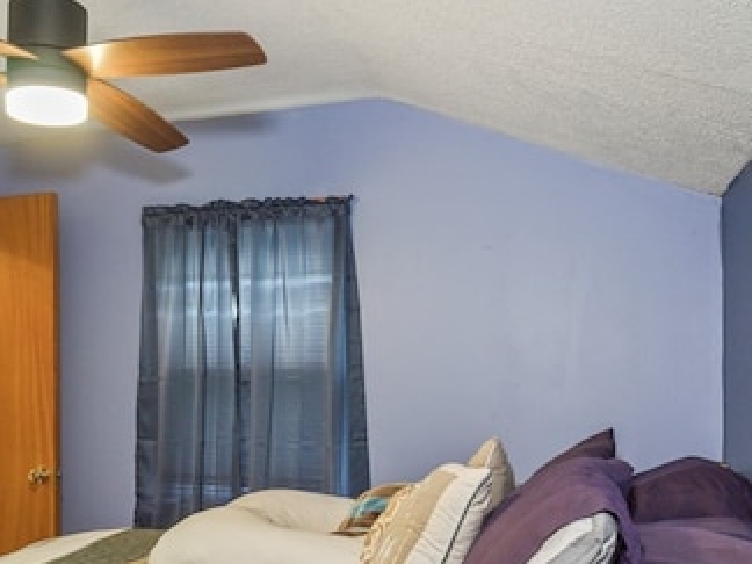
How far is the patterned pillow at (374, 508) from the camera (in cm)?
256.6
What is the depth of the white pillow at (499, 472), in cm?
197.5
